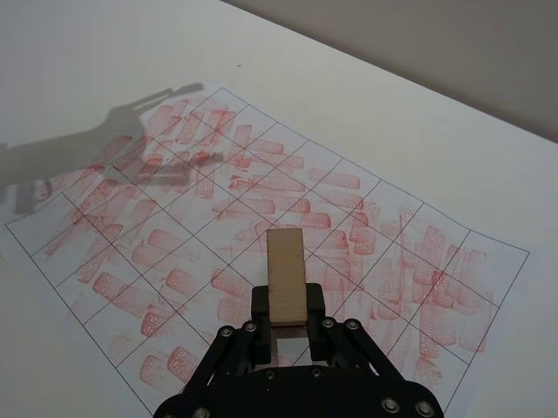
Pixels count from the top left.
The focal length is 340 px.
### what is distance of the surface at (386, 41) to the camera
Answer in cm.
29.2 cm

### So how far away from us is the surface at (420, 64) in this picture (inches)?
11.2 in

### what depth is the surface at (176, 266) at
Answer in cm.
20.1 cm

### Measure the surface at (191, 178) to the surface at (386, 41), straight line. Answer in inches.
8.1 in

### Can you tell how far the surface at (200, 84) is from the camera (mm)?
276 mm

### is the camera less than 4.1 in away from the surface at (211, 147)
no

